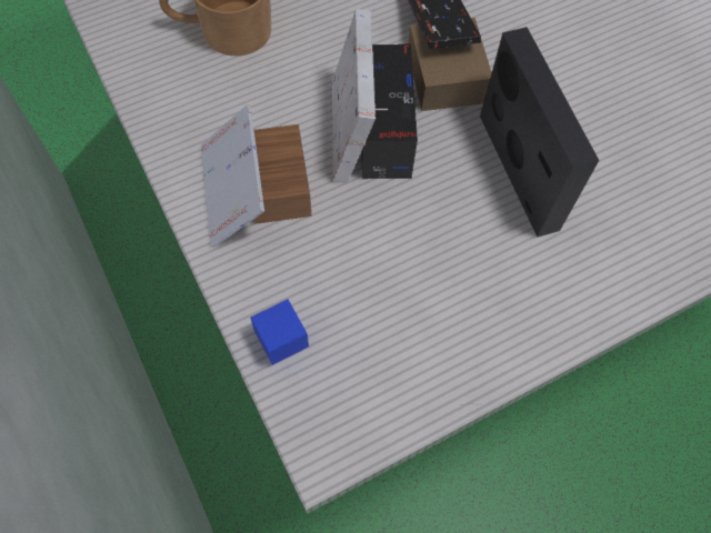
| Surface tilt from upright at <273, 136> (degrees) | 90 |
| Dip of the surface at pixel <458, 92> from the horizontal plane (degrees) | 90 |
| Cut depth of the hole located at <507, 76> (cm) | 0.9 |
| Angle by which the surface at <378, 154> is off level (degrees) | 90 |
